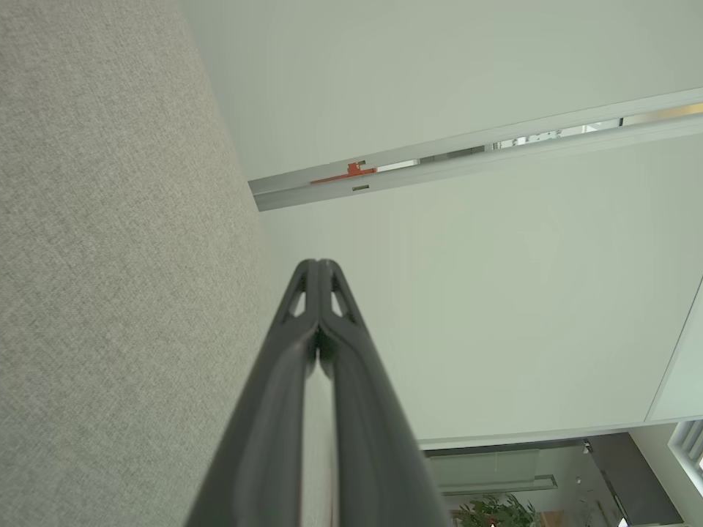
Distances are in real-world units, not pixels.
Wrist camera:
Q: Kindly provide the distance between point (243, 266) and point (233, 384).
A: ~0.115m
Q: Of the two, point (345, 233) and point (524, 45), which is closest to the camera?
A: point (524, 45)
Q: Need depth of point (529, 279) from the camera.
A: ~0.898m
